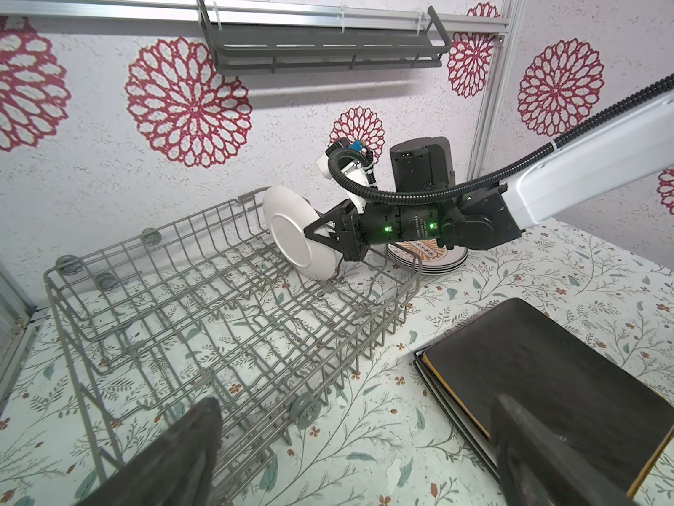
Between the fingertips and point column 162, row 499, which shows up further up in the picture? The fingertips are further up in the picture.
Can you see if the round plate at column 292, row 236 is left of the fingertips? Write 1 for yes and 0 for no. 1
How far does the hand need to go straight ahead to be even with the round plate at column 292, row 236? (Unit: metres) Around 0.370 metres to go.
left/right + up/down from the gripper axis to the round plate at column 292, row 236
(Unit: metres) Move the gripper 0.106 metres left and 0.103 metres down.
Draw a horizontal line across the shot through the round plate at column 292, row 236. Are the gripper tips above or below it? In the shot, the gripper tips are below the round plate at column 292, row 236.
